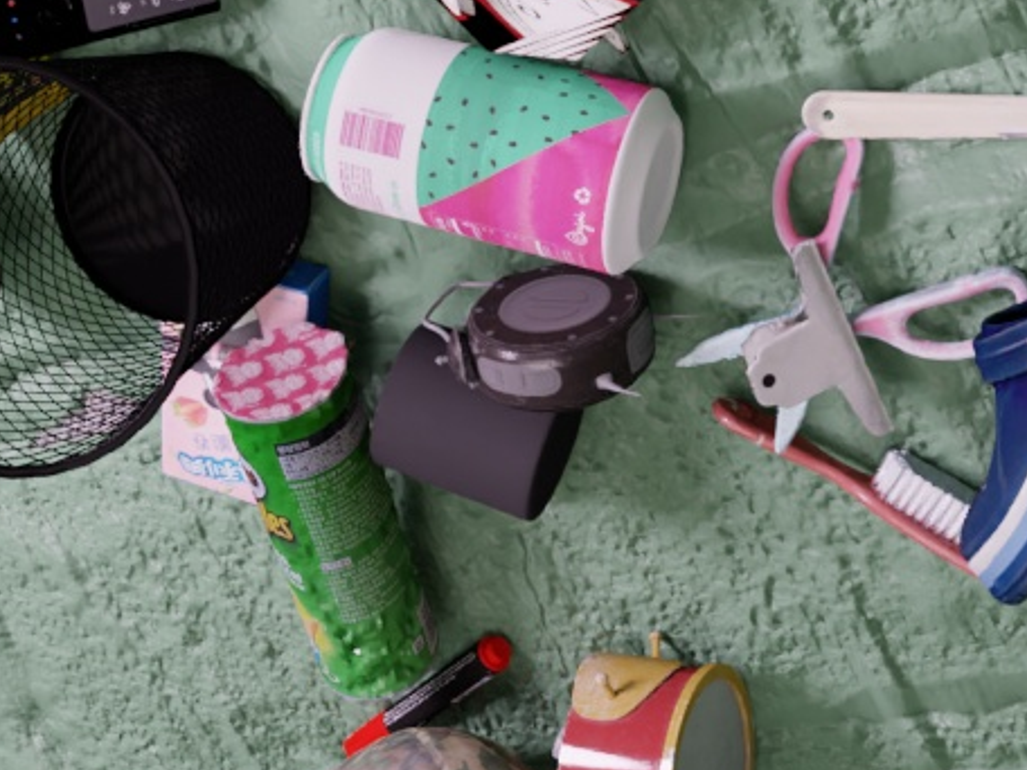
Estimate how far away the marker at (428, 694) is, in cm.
120.3
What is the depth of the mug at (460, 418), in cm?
106.8
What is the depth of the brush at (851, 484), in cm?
100.4
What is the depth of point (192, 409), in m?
1.117
